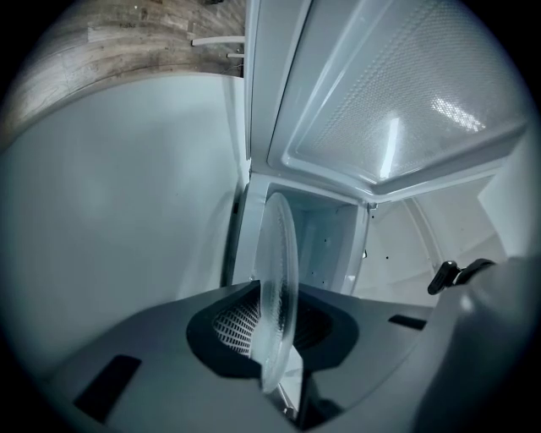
Query: What is the range offset of the surface at [375, 280] behind the surface at [380, 200]? Answer in cm. A rough figure will do.
Result: 211
Query: What's the camera-distance offset of the surface at [302, 224] beyond the surface at [232, 145]? Answer in cm. A rough figure will do.
Result: 34
Query: Is the surface at [235, 268] less than 7 cm from the camera?
Result: no
Query: I want to know how far the surface at [244, 248] is from the camera. Answer in cm. A rough figure will do.
Result: 18
Query: Give the depth of the surface at [368, 297] relative to the camera. Answer in cm. A rough figure will do.
Result: 229
Query: How far do you reckon the surface at [368, 297] is from the surface at [375, 280]? Answer in cm. A rough figure will do.
Result: 45
